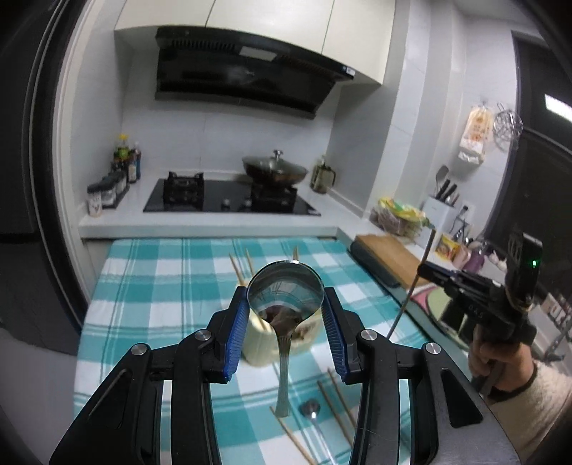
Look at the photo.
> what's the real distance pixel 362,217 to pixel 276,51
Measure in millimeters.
910
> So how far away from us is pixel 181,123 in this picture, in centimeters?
98.6
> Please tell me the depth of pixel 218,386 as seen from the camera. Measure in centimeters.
32.5
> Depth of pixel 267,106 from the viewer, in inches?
42.6
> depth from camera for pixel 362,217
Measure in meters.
1.109
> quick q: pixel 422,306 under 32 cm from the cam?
No
